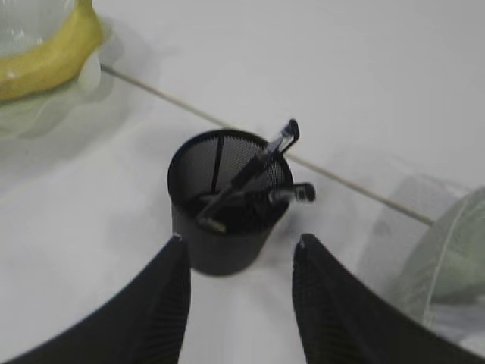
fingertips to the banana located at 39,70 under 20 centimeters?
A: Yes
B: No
B: No
